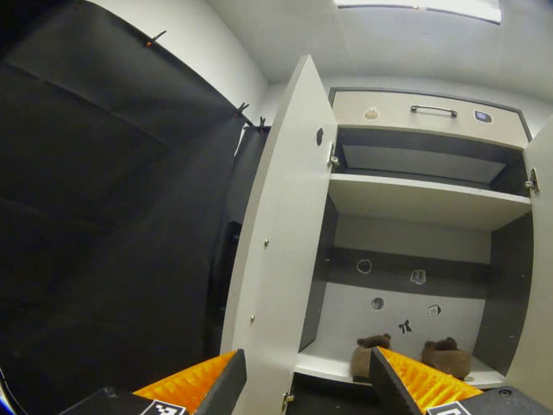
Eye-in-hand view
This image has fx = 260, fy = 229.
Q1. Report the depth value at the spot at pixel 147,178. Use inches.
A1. 33 in

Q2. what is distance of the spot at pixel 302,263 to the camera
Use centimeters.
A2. 41 cm

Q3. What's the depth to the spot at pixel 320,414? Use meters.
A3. 0.42 m

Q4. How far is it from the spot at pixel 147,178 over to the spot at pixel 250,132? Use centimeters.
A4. 64 cm

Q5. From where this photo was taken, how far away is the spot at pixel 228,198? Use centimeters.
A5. 111 cm

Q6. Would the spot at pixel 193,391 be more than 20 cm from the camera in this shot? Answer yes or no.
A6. No

